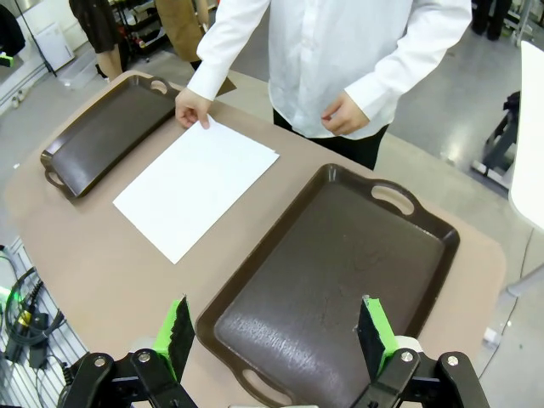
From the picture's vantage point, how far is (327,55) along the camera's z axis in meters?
0.562

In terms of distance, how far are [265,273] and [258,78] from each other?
203.8 cm

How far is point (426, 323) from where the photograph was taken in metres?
0.420

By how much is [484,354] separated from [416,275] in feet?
3.761

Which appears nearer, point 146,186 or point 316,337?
point 316,337

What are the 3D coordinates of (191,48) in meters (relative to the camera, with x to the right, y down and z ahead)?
(-0.567, -1.142, 1.847)

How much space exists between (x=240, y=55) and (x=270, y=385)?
2.596m

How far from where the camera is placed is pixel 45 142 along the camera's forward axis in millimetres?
750

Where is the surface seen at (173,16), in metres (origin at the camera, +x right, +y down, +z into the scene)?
(-0.649, -1.277, 1.622)

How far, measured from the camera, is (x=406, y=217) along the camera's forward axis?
0.506 m

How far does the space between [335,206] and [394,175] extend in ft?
4.118

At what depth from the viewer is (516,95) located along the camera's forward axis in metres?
1.282

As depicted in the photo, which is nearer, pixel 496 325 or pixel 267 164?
pixel 267 164

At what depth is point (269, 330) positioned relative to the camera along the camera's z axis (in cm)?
44.0

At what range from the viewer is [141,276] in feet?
1.661

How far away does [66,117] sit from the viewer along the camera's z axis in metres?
2.350

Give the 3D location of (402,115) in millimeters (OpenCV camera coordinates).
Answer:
(871, -669, 1884)

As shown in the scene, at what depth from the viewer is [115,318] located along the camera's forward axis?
46.9 centimetres

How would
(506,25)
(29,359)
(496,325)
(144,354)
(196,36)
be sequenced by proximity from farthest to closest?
(506,25) → (196,36) → (496,325) → (29,359) → (144,354)

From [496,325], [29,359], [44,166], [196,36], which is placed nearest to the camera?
[29,359]

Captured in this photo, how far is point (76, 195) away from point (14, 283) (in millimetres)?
390

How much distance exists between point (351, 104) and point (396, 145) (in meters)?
1.390
